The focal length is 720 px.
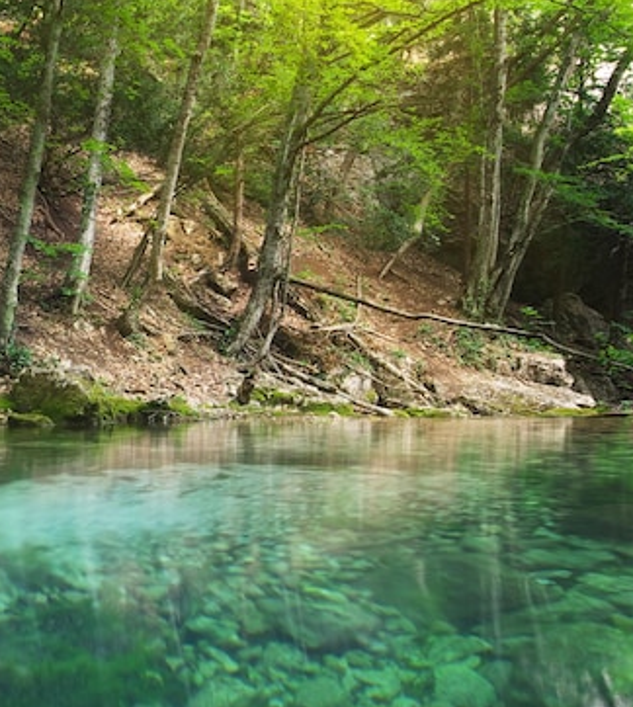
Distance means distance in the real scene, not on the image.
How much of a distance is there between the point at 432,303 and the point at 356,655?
17878mm

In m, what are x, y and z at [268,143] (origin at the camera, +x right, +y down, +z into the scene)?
(-1.09, -4.80, 17.06)

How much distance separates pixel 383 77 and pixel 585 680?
37.6 ft

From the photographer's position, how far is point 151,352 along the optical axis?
11.8 meters

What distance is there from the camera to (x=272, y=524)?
3.65m

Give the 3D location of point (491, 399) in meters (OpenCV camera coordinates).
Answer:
(3.72, 1.00, 15.07)

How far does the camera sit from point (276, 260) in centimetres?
1263

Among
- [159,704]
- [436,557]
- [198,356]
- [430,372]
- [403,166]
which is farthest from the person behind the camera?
[403,166]

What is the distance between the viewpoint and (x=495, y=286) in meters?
18.1

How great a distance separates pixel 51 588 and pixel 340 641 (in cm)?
113

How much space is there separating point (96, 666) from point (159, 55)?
1499 centimetres

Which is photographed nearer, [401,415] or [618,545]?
[618,545]

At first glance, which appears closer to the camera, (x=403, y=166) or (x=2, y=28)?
(x=2, y=28)

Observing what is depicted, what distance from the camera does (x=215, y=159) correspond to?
48.0 feet

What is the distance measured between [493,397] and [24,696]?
1417 cm

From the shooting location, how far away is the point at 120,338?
1175cm

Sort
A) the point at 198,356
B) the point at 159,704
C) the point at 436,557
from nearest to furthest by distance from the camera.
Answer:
the point at 159,704 < the point at 436,557 < the point at 198,356

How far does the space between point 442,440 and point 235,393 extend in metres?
4.08

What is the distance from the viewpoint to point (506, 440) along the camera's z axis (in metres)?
8.81

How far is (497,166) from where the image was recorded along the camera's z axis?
56.7ft

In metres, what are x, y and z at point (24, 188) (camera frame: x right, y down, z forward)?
(-4.12, -2.30, 10.50)

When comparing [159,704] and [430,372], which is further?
[430,372]

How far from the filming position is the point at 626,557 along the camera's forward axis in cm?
297
